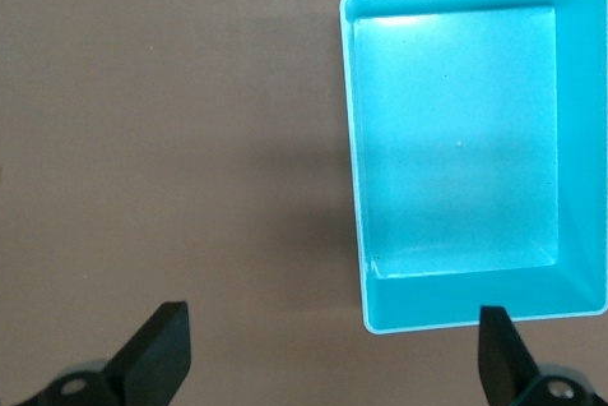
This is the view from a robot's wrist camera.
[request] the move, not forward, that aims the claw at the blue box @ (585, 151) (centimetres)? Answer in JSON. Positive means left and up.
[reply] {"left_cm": -23.0, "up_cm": 0.8}
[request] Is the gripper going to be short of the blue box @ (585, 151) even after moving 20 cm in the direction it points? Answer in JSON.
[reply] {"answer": true}
